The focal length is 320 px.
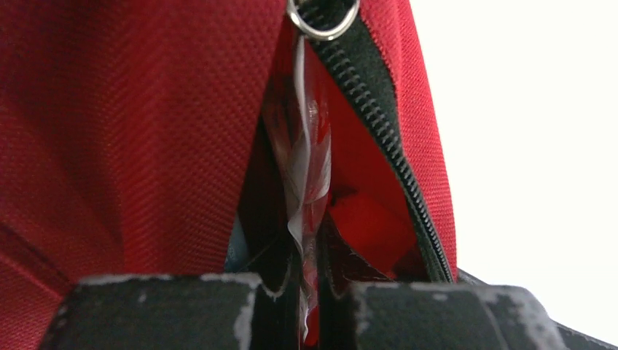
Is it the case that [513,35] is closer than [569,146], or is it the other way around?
[513,35]

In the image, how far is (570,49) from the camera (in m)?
0.365

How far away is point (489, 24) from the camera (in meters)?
0.379

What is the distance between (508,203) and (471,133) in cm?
13.9

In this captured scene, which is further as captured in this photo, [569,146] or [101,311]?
[569,146]

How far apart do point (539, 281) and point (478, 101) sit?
36.8 cm

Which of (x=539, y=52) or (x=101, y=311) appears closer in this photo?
(x=101, y=311)

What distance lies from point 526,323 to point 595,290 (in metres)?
0.705

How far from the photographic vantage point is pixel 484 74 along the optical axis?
41.7cm

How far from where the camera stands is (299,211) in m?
0.117

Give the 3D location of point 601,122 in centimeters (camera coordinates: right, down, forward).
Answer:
(36.4, -6.7, 39.5)

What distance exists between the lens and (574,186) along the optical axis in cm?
45.6

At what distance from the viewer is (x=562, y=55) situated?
0.372 m

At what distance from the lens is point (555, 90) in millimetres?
396

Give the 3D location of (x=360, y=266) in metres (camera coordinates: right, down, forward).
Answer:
(0.012, 0.024, 0.082)

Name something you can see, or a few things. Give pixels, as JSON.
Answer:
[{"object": "zipper", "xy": [386, 124]}]

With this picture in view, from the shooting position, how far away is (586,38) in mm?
354

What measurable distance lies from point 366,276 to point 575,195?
538 mm
